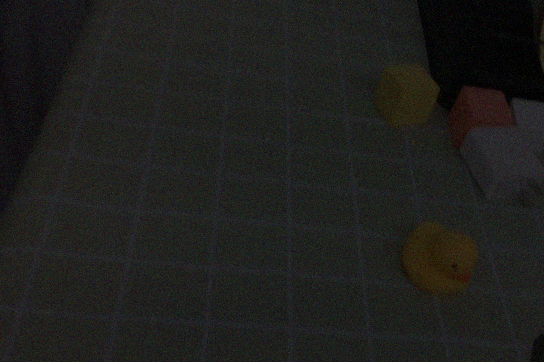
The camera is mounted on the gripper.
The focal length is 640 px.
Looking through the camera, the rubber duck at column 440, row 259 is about 15.2 inches away.
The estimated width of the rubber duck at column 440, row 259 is 1.9 inches.
